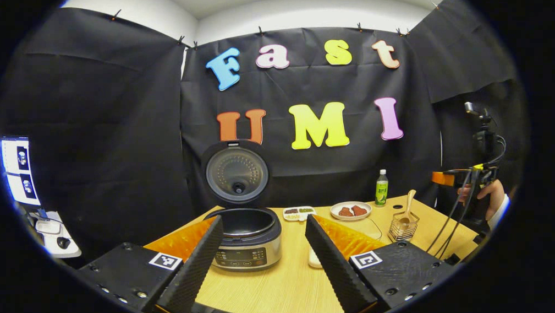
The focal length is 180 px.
(1) The spot at pixel (232, 224) — depth, in cm?
Solution: 50.2
(2) The spot at pixel (174, 178) — depth, in cm?
Solution: 98.4
(3) The spot at pixel (154, 65) — depth, in cm?
Solution: 79.3
(4) The spot at pixel (204, 113) — depth, in cm?
Solution: 107.0
(5) The spot at pixel (160, 70) — depth, in cm?
Solution: 85.3
(6) The spot at pixel (356, 220) — depth, in cm?
Solution: 66.2
(7) Range to the spot at pixel (176, 207), in cm?
Solution: 96.9
